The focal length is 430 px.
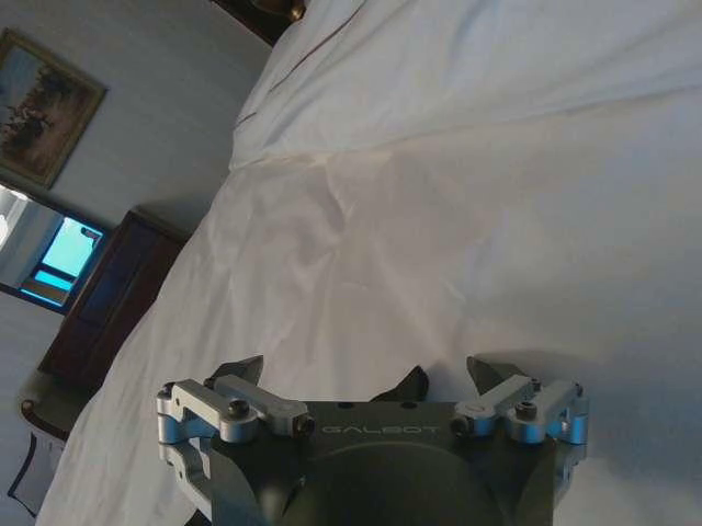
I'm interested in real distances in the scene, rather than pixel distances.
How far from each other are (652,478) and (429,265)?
155mm

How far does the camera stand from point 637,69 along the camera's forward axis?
0.176m

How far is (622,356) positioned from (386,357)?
0.429ft

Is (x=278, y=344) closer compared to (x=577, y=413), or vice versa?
(x=577, y=413)

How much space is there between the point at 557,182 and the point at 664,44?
6.8cm

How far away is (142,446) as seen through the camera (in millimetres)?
616

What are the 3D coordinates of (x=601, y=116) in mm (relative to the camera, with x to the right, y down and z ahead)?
(127, -75, 210)

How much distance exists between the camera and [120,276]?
2.674 meters

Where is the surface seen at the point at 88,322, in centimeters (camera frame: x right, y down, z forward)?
(-160.8, 34.8, 266.6)

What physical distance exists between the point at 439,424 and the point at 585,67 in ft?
0.599

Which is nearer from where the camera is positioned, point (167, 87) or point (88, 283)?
point (88, 283)

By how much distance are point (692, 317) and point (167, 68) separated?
3431mm

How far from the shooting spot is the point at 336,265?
1.166 feet

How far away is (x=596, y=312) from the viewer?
168 millimetres

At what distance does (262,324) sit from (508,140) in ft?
1.020

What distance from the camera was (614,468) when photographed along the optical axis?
0.462 feet

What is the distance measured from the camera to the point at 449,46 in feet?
0.937

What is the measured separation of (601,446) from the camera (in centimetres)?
14.6

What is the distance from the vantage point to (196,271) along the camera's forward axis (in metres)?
0.940

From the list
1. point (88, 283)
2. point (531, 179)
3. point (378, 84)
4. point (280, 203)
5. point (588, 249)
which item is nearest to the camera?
point (588, 249)

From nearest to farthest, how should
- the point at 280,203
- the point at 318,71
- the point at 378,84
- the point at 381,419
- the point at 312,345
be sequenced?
the point at 381,419 < the point at 312,345 < the point at 378,84 < the point at 318,71 < the point at 280,203

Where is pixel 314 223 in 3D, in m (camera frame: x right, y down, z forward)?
(-0.036, -0.051, 0.497)
